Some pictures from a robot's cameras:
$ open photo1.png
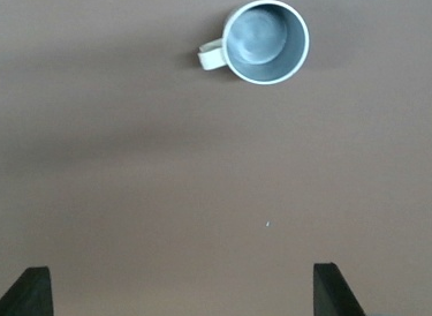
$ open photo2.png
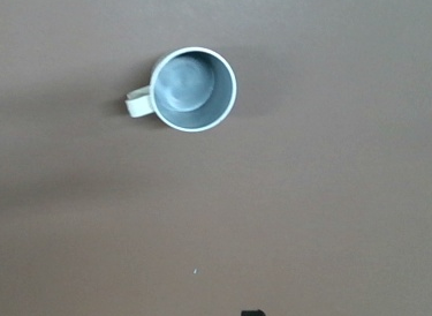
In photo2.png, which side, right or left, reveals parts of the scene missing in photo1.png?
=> Right.
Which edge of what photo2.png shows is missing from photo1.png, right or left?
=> Right.
